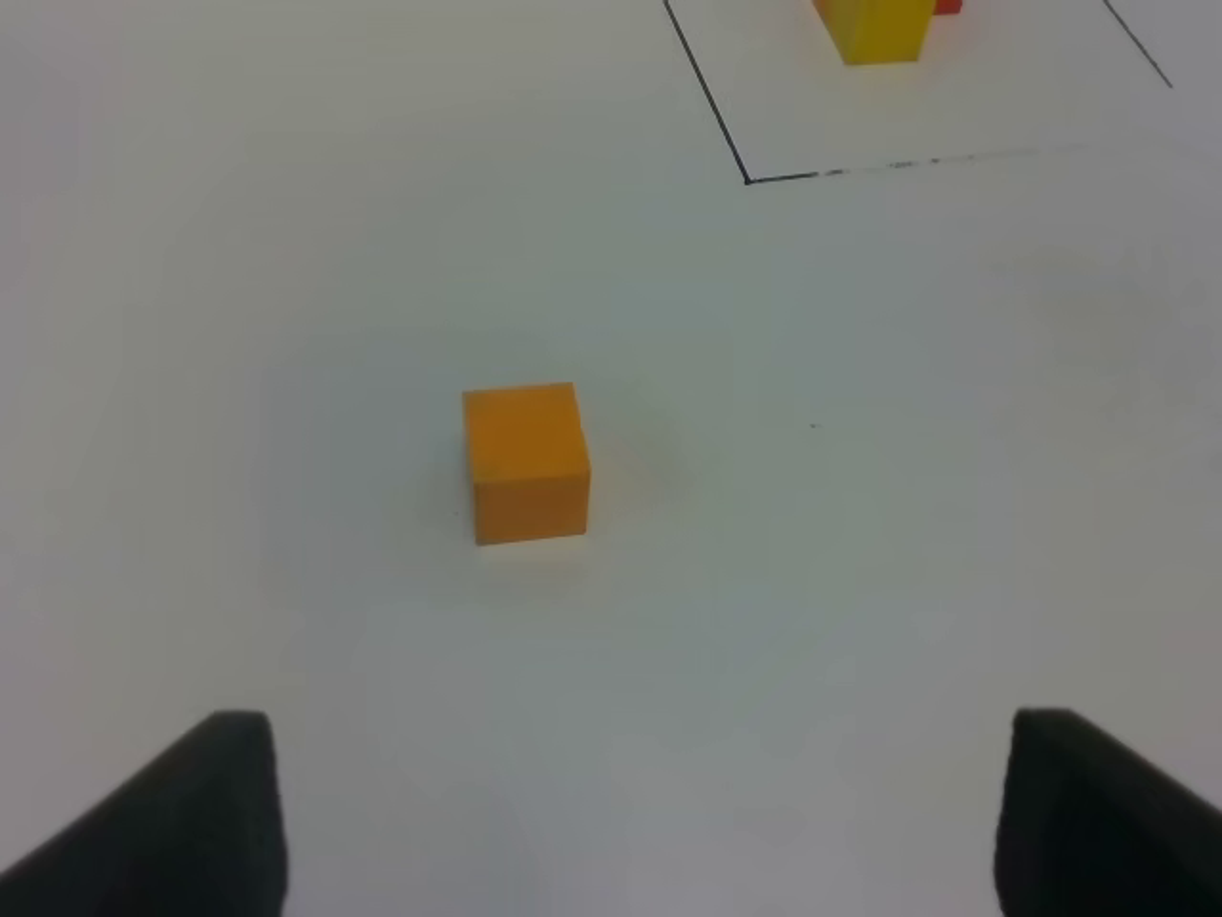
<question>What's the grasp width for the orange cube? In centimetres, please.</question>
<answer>4.0</answer>
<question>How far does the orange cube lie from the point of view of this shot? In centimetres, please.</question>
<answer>38.4</answer>
